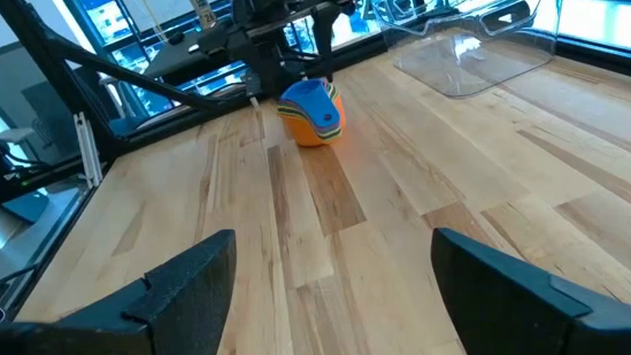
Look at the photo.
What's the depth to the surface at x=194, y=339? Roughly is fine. I'd say 75 mm.
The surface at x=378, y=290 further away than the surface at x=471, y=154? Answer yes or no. No.
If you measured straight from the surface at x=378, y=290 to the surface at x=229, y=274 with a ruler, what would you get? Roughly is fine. That's roughly 210 mm.
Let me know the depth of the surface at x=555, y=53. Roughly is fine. The camera is 504 mm from the surface at x=555, y=53.
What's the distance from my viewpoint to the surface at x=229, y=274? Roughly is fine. Looks like 97 mm.
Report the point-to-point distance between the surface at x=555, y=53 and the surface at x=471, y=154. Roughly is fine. Approximately 245 mm.
